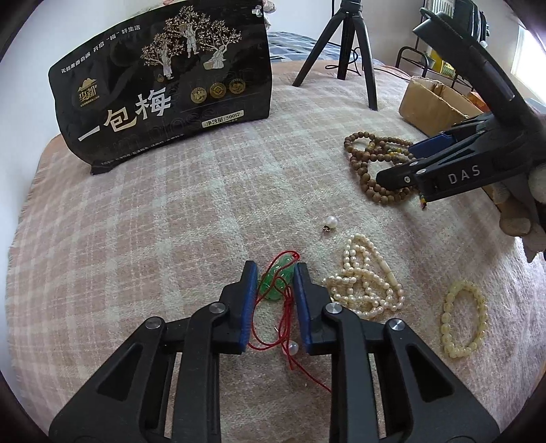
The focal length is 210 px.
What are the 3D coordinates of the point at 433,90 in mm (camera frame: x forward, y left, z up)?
(244, -289, 223)

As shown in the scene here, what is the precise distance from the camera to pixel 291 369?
89 mm

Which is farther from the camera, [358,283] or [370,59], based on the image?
[370,59]

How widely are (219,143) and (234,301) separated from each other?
0.16m

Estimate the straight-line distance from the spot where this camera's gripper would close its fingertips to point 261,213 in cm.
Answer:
4.0

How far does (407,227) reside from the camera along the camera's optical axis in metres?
0.14

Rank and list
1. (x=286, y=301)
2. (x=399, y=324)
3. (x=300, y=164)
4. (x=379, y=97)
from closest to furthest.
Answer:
(x=399, y=324) < (x=286, y=301) < (x=300, y=164) < (x=379, y=97)

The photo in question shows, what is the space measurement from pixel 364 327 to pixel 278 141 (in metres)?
0.17

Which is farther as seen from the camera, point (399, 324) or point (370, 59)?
point (370, 59)

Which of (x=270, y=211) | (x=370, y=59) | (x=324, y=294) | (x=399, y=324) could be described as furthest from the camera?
(x=370, y=59)

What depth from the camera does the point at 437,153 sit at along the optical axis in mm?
108

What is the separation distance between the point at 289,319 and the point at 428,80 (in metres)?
0.40

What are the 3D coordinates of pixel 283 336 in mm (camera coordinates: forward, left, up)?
(99, -5, -65)

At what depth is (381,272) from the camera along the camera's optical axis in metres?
0.12

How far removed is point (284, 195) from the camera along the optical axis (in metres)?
0.16

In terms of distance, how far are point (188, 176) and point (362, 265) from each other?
0.15m

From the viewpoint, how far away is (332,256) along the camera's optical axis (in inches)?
5.01

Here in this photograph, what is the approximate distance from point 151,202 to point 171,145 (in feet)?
0.26

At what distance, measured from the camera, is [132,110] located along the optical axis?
6.15 inches

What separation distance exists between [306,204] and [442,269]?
11.9 cm

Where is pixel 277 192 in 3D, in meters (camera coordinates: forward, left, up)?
(0.158, -0.003, 0.017)

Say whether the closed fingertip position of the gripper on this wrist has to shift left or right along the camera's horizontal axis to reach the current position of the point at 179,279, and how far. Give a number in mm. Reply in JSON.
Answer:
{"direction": "left", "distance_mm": 58}

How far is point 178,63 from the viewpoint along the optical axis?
147 mm

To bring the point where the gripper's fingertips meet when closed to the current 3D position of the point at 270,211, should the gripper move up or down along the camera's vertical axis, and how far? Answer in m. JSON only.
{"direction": "up", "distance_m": 0.037}

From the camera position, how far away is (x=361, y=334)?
0.06 meters

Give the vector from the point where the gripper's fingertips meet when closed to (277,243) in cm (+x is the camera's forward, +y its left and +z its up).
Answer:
(0.2, -0.3, 1.6)
